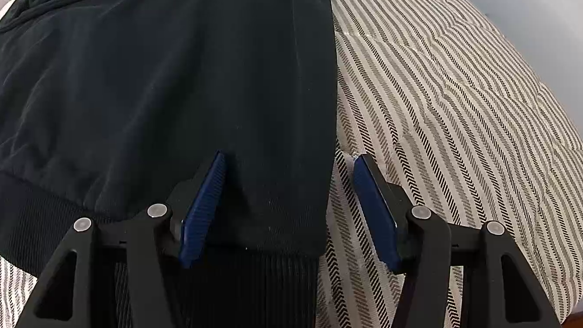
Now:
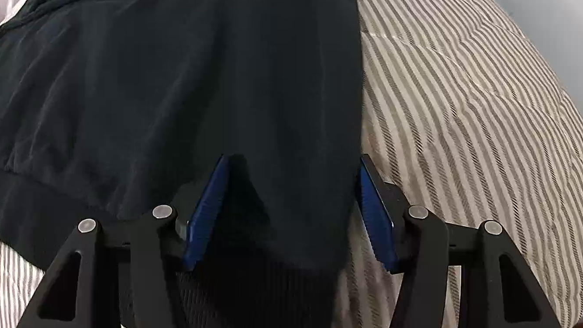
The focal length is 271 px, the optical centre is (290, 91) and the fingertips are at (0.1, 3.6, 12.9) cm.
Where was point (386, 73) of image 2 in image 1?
[360, 69]
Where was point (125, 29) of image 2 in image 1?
[107, 32]
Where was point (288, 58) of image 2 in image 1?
[264, 56]
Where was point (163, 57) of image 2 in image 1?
[144, 57]
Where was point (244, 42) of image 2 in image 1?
[222, 42]
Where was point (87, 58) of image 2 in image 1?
[69, 61]
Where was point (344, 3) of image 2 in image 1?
[320, 5]
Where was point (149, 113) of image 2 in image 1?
[129, 113]
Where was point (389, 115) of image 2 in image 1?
[364, 107]
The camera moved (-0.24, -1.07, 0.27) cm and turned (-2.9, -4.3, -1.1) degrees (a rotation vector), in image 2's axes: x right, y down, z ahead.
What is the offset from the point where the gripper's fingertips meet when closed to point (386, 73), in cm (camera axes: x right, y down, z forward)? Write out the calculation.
Same point in image 1: (360, 69)
Lens distortion: small
With the camera's turn undone = (360, 69) rotated by (2.9, 4.3, 1.1) degrees = (383, 56)
Disparity in y = 56 − 73 = -17 px
Pixels from centre = 56 − 91 = -35 px
Depth = (focal length × move down − pixels from centre × move ahead) ÷ disparity = (271 × (-1.07) − (-35) × 0.27) ÷ (-17) = (-289.97 − (-9.45)) ÷ (-17) = -280.52 ÷ (-17) = 16.5 cm
Right of the camera ≈ 6.1 cm
Down from the camera ≈ -1.1 cm
From the fingertips = (right, down, depth) − fingertips = (6.1, -1.1, 16.5) − (0.1, 3.6, 12.9) = (6.0, -4.7, 3.6) cm
If I closed now, would that point be between the fingertips? no
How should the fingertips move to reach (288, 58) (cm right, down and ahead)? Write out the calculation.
Same point in image 1: (264, 56)
Lens distortion: small
With the camera's turn undone = (264, 56) rotated by (2.9, 4.3, 1.1) degrees = (285, 42)
Disparity in y = 42 − 58 = -16 px
Pixels from centre = 42 − 91 = -49 px
Depth = (focal length × move down − pixels from centre × move ahead) ÷ disparity = (271 × (-1.07) − (-49) × 0.27) ÷ (-16) = (-289.97 − (-13.23)) ÷ (-16) = -276.74 ÷ (-16) = 17.3 cm
Right of the camera = (x − centre x) × depth ÷ focal length = (288 − 290) × 17.3 ÷ 271 = -0.1 cm
Down from the camera = (y − centre y) × depth ÷ focal length = (58 − 91) × 17.3 ÷ 271 = -2.1 cm
From the fingertips = (right, down, depth) − fingertips = (-0.1, -2.1, 17.3) − (0.1, 3.6, 12.9) = (-0.2, -5.7, 4.4) cm
If I closed now, would that point be between the fingertips? no
